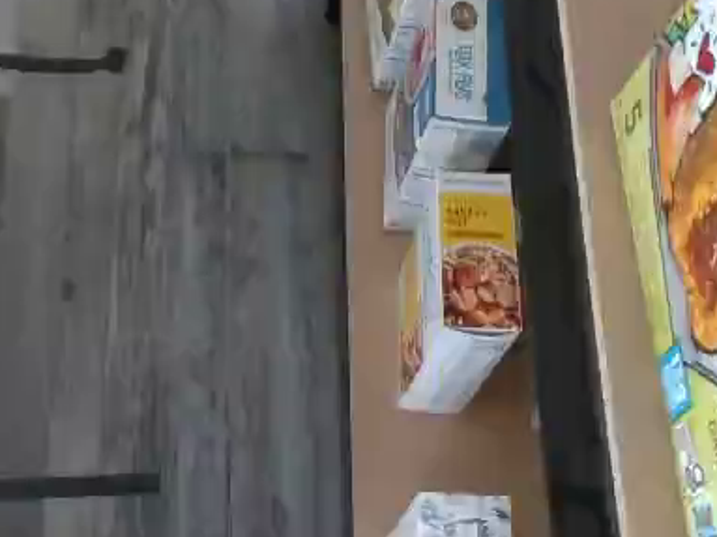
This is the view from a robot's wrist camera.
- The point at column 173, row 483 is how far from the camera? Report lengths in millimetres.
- 797 mm
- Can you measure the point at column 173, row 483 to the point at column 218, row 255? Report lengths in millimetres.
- 180 mm
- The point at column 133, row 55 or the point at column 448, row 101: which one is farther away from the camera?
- the point at column 133, row 55
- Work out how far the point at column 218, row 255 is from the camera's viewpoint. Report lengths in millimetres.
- 866 mm
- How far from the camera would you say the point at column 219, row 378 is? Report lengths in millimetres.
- 829 mm
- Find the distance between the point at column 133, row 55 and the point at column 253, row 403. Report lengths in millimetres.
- 315 mm
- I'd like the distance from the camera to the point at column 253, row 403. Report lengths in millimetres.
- 823 mm
